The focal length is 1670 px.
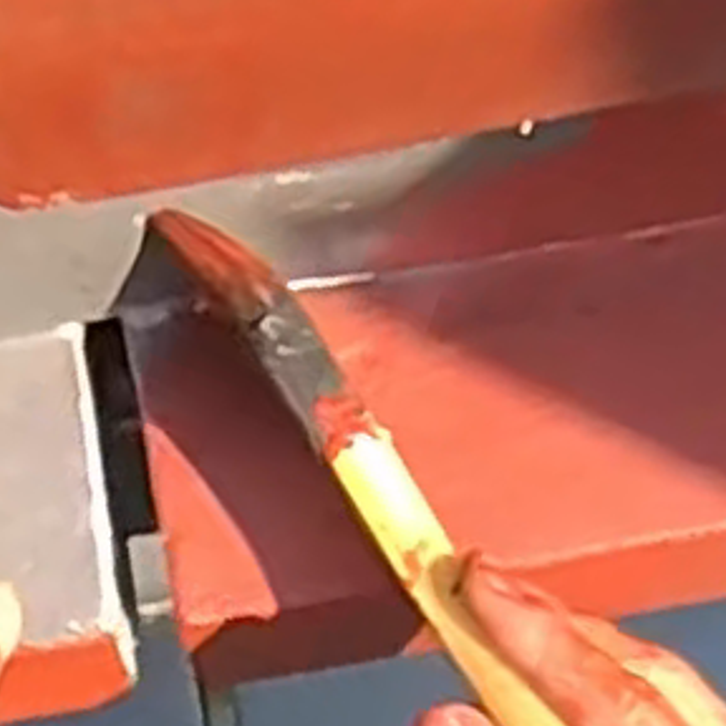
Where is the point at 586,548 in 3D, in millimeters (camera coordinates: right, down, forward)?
(56, 47, 418)

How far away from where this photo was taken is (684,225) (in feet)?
1.46

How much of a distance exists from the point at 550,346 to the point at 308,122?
23.4cm

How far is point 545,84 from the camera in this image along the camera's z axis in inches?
8.47

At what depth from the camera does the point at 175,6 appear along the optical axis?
0.19 metres

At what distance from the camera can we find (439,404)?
1.421 feet

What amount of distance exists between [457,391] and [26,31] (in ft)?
0.85

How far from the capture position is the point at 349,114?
0.21 meters

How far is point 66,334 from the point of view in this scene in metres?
0.44

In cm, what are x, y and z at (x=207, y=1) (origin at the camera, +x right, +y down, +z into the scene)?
(-1.7, -4.0, 18.7)

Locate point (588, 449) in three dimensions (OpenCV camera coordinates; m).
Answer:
(0.058, 0.023, 0.431)

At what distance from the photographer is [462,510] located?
0.42 m

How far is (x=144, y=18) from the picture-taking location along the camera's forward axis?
188mm

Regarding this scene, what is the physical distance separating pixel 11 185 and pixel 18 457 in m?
0.22

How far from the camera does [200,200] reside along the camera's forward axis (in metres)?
0.40
